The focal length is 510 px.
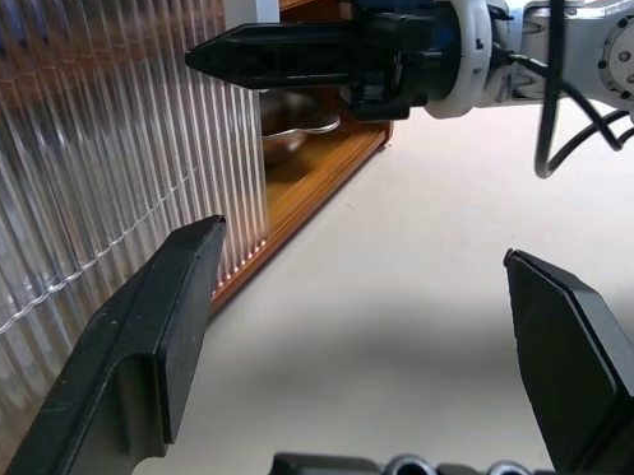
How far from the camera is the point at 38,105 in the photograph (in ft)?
0.524

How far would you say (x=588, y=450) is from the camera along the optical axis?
0.074m

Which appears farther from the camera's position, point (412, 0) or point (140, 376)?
point (412, 0)

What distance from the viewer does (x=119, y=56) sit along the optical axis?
0.180 metres

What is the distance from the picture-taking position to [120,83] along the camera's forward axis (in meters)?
0.185

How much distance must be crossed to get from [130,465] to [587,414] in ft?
0.220

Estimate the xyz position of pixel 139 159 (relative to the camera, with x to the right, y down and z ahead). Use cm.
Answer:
(-7.2, -3.2, 20.6)

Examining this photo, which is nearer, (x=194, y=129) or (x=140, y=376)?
(x=140, y=376)

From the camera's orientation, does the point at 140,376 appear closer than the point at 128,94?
Yes

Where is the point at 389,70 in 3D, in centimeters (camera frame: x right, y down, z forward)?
(3.1, -7.2, 21.1)

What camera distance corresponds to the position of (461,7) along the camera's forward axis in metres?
0.205

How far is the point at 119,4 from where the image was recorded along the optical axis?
173mm

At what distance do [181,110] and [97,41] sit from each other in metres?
0.053

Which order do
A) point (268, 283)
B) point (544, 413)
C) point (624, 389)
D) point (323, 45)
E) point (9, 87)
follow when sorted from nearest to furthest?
point (624, 389)
point (544, 413)
point (9, 87)
point (323, 45)
point (268, 283)

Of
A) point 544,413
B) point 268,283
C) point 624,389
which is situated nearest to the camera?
point 624,389

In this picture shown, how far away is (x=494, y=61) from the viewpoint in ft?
0.723

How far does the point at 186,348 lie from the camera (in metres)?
0.081

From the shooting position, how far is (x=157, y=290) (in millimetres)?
77

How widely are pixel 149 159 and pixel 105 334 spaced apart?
153 mm

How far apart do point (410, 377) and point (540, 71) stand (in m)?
0.162

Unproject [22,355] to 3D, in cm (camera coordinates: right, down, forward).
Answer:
(-10.7, 4.3, 18.7)

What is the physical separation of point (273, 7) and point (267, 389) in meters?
0.183

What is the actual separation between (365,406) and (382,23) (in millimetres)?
174
